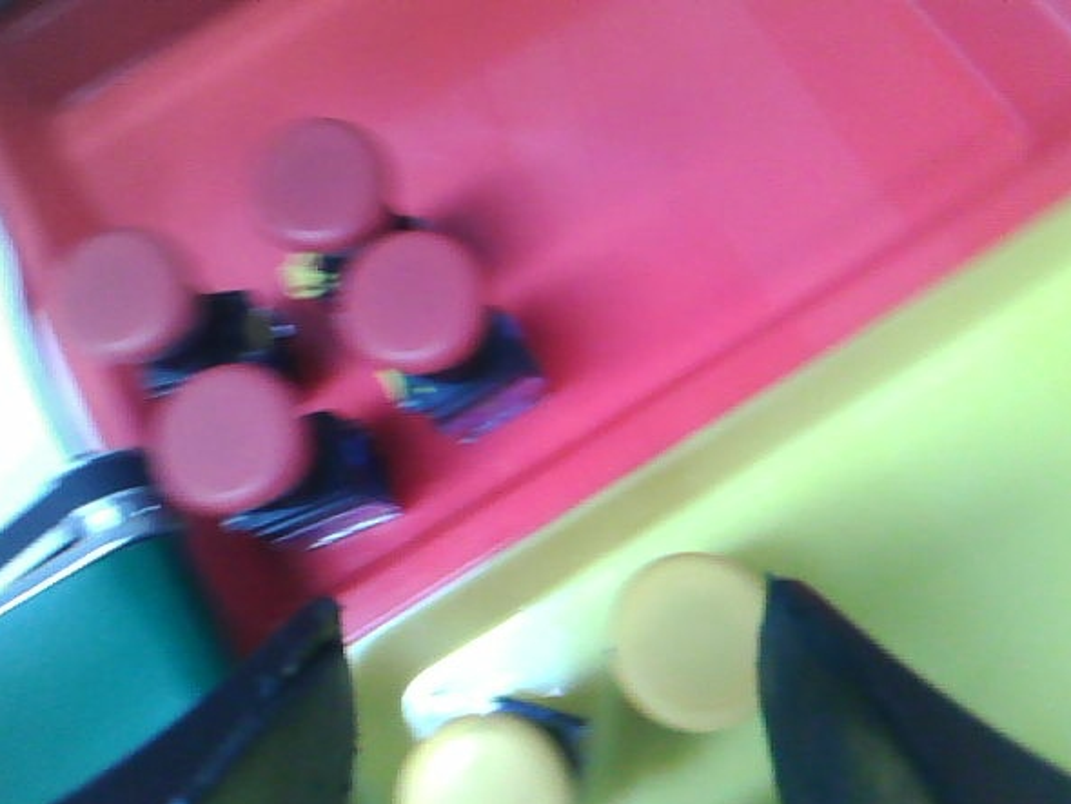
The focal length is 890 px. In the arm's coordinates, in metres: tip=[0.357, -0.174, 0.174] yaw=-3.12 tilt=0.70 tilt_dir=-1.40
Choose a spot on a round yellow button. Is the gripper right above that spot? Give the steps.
Round yellow button: pixel (483, 788)
Spot straight below the gripper: (613, 683)
Offset right in the picture ~ -0.029 m
Offset up in the picture ~ -0.021 m
Picture right, in the arm's axes = (cos(yaw), sin(yaw)) = (cos(-3.12), sin(-3.12)) = (-1.000, -0.022)
Picture up, in the arm's axes = (-sin(yaw), cos(yaw)) = (0.022, -1.000)
Move = offset right * picture right + offset up * picture up = -0.029 * (-1.000, -0.022) + (-0.021) * (0.022, -1.000) = (0.029, 0.022) m
New position = tip + move = (0.357, -0.174) + (0.029, 0.022) = (0.386, -0.152) m
Length of the move = sqrt(0.029**2 + 0.022**2) = 0.036 m
Lined up (within 0.02 m)? 0.036 >= 0.02, so no
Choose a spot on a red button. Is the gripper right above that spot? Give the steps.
Red button: pixel (411, 294)
Spot straight below the gripper: (613, 683)
Offset right in the picture ~ -0.046 m
Offset up in the picture ~ 0.092 m
Picture right, in the arm's axes = (cos(yaw), sin(yaw)) = (cos(-3.12), sin(-3.12)) = (-1.000, -0.022)
Picture up, in the arm's axes = (-sin(yaw), cos(yaw)) = (0.022, -1.000)
Move = offset right * picture right + offset up * picture up = -0.046 * (-1.000, -0.022) + 0.092 * (0.022, -1.000) = (0.048, -0.091) m
New position = tip + move = (0.357, -0.174) + (0.048, -0.091) = (0.405, -0.265) m
Length of the move = sqrt(0.048**2 + (-0.091)**2) = 0.103 m
Lined up (within 0.02 m)? 0.103 >= 0.02, so no
